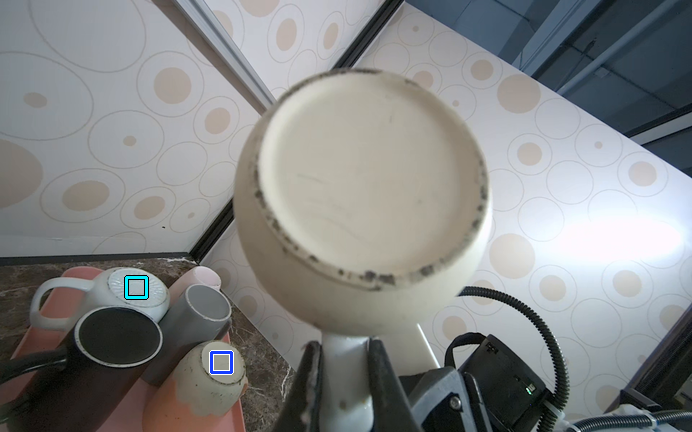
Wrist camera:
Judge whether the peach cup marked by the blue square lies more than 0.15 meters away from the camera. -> yes
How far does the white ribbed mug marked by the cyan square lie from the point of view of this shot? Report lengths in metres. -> 0.333 meters
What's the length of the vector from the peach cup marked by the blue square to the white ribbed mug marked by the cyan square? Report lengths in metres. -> 0.152 meters
